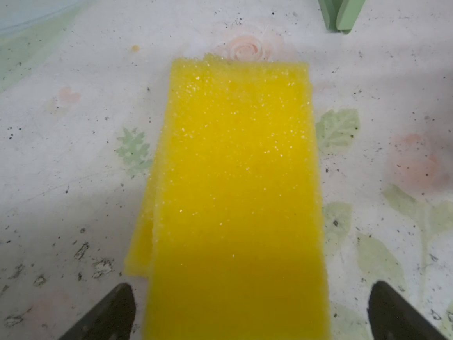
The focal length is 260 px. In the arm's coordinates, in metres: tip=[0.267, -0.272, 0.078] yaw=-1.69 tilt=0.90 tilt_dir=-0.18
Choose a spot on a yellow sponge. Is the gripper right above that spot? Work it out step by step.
Yellow sponge: pixel (237, 287)
Going straight down, the gripper lands at: (250, 301)
Gap right in the image ≈ -0.006 m
Gap up in the image ≈ 0.004 m
Image right, in the arm's axes = (cos(yaw), sin(yaw)) = (cos(-1.69), sin(-1.69)) = (-0.119, -0.993)
Image up, in the arm's axes = (-sin(yaw), cos(yaw)) = (0.993, -0.119)
Move = gap right × image right + gap up × image up = -0.006 × (-0.119, -0.993) + 0.004 × (0.993, -0.119) = (0.005, 0.005) m
Goal = tip + move = (0.267, -0.272) + (0.005, 0.005) = (0.272, -0.267) m
Length of the move = √(0.005² + 0.005²) = 0.007 m
Lined up (within 0.02 m)? 0.007 < 0.02, so yes
